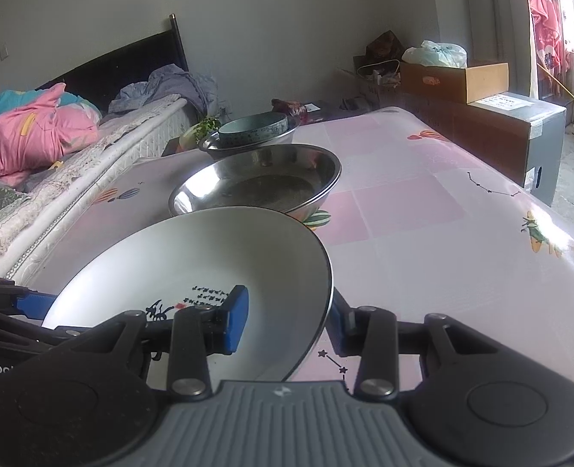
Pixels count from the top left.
depth of point (x=321, y=68)
Use a full sentence.
Point (x=321, y=68) lies at roughly 1805 mm from the camera.
From the camera, how far is point (x=102, y=140)? Use a full sentence.
Point (x=102, y=140) lies at roughly 769 mm from the camera.
Guess how far point (x=489, y=14) is from the lens. Use a full sentence.
The camera is separated from point (x=489, y=14) by 1019 mm.
